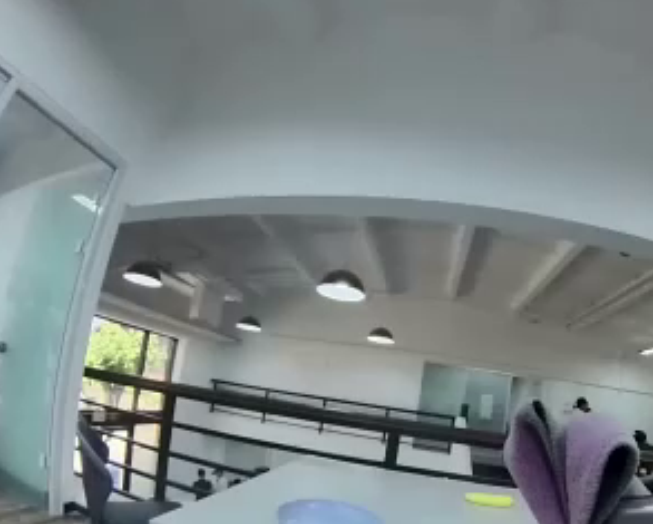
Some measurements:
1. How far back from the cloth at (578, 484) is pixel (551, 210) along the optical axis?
1.61 m
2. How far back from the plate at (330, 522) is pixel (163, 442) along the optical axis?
1.19 m
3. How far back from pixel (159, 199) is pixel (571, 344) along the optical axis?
2.99 m
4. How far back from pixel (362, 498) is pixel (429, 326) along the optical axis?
5.66 m
